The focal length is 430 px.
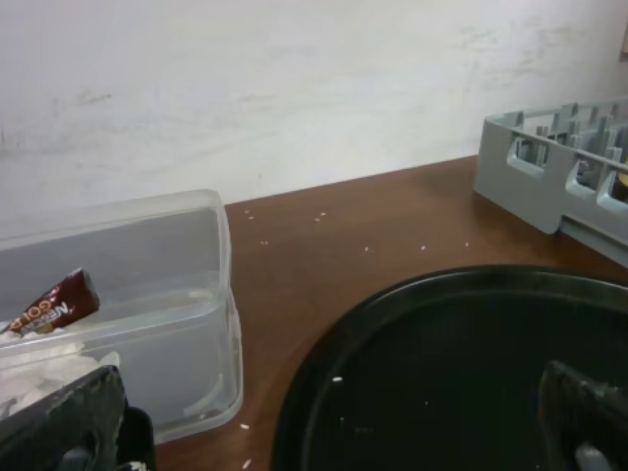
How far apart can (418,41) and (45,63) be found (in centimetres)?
48.3

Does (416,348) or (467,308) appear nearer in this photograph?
(416,348)

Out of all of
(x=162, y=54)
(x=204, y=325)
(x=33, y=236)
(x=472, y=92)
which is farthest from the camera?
(x=472, y=92)

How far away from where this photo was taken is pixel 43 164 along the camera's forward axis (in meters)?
0.54

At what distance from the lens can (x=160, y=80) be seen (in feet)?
1.76

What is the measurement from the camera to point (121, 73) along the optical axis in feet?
1.71

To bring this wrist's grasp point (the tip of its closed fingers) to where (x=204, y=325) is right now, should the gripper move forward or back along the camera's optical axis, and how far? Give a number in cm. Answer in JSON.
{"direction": "forward", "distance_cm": 15.6}

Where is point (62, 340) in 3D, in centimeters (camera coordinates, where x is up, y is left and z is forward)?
(-5.6, 13.5, 23.3)

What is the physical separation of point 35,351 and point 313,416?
0.17 m

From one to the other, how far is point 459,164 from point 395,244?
29.0 cm

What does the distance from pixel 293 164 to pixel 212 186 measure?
123 millimetres

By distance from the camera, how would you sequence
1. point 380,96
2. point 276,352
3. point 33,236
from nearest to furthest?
point 276,352 → point 33,236 → point 380,96

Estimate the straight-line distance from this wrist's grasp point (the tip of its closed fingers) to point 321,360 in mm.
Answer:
233

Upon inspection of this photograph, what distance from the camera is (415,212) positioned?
0.56 metres

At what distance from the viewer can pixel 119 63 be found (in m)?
0.52

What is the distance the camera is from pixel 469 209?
1.827 ft

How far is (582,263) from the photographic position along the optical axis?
1.402 feet

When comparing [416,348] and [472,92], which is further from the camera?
[472,92]

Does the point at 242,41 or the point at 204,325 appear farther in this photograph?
the point at 242,41

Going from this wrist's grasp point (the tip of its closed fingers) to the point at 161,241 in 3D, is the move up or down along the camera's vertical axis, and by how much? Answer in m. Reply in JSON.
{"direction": "up", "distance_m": 0.028}

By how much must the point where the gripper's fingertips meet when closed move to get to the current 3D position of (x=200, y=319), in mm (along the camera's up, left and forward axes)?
(-15, 68, 153)

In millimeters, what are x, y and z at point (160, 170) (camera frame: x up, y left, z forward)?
(87, 207, 583)

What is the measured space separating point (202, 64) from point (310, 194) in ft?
0.75

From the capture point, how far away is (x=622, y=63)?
0.76m

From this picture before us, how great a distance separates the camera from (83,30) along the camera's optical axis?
490 mm

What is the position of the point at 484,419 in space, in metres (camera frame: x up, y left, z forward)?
(-0.124, -0.115, 0.279)

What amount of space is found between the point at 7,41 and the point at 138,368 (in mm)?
429
